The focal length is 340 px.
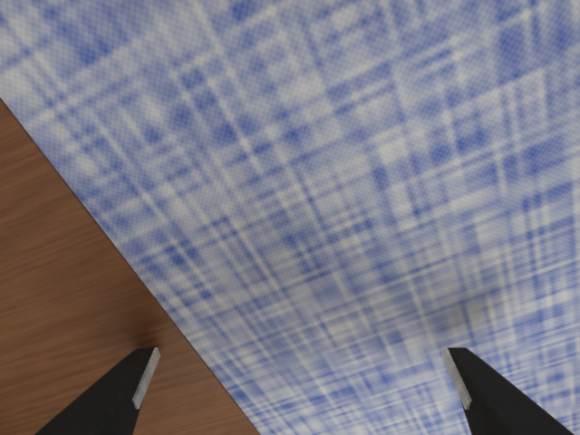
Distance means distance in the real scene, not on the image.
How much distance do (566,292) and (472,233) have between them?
0.048 metres

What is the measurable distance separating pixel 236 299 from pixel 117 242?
0.042m

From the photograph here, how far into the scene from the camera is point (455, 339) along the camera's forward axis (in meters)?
0.131

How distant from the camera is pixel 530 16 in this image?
78 mm

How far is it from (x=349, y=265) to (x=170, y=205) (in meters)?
0.059

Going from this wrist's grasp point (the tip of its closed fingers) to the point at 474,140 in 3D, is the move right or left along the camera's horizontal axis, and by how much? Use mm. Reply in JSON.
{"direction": "right", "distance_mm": 46}

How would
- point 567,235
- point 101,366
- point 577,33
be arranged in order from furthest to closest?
point 101,366 → point 567,235 → point 577,33

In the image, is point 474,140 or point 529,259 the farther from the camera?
point 529,259

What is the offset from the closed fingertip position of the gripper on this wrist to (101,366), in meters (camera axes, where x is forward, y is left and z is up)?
(0.005, 0.075, -0.008)

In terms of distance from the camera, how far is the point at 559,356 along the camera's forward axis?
139 millimetres

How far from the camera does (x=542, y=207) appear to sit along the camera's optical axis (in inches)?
4.08

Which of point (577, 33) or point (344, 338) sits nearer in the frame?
point (577, 33)

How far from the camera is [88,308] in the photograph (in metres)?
0.115

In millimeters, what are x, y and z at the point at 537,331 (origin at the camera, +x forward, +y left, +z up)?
(131, -95, -43)

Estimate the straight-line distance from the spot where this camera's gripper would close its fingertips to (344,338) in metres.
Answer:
0.018

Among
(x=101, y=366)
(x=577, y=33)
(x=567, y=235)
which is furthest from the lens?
(x=101, y=366)

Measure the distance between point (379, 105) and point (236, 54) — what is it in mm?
37

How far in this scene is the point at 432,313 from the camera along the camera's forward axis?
0.406 feet

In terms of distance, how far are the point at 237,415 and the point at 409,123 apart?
137 mm

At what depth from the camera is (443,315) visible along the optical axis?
4.91 inches

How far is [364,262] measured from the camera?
0.111 m

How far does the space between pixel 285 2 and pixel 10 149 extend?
7.8 centimetres

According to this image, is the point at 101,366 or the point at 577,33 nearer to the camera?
the point at 577,33

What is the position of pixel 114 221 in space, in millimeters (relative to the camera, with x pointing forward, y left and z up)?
(100, 51, -1)

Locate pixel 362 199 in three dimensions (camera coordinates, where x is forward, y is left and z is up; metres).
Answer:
(0.100, -0.021, 0.005)

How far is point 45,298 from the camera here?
112 mm
